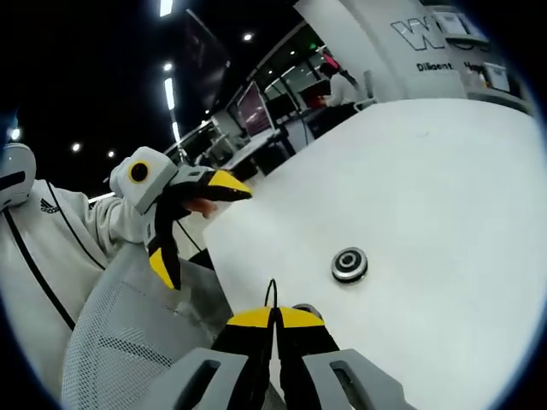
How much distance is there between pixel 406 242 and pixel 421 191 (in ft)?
0.352

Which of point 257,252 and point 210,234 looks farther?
point 210,234

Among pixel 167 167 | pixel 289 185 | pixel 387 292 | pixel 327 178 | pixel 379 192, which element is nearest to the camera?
pixel 387 292

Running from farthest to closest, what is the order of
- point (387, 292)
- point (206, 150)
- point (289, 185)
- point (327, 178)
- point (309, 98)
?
point (206, 150), point (309, 98), point (289, 185), point (327, 178), point (387, 292)

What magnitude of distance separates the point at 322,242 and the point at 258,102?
2.137 feet

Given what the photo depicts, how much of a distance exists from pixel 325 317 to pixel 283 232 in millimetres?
186

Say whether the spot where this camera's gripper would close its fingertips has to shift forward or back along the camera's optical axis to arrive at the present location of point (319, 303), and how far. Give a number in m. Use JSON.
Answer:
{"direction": "forward", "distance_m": 0.061}

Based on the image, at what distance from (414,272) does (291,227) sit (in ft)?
0.730

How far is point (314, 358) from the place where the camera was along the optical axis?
0.160 ft

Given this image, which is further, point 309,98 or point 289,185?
point 309,98

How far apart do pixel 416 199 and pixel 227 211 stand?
530 mm

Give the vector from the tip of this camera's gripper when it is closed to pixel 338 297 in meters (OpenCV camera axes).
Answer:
(0.067, 0.030, 0.054)

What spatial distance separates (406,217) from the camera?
0.669 feet

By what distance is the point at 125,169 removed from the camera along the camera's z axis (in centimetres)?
15.2

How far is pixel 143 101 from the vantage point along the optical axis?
2006 millimetres

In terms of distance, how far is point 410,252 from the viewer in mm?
165

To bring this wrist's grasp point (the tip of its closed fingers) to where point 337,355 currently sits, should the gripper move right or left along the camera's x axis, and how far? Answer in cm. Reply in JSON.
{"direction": "right", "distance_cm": 1.8}

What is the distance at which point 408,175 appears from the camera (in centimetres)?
25.9

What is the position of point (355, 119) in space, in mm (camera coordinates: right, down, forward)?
(395, -478, 734)

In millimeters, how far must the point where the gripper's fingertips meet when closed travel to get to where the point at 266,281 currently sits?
137

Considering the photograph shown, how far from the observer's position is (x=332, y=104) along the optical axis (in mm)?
1765

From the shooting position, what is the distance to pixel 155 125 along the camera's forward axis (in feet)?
10.108

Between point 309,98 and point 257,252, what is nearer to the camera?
point 257,252

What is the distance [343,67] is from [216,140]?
288.7 centimetres

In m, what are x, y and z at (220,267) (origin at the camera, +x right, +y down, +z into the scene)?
(-0.115, 0.107, 0.350)

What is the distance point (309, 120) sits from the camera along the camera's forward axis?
6.212 feet

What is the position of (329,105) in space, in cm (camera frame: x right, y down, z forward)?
(64.1, -132.2, 179.7)
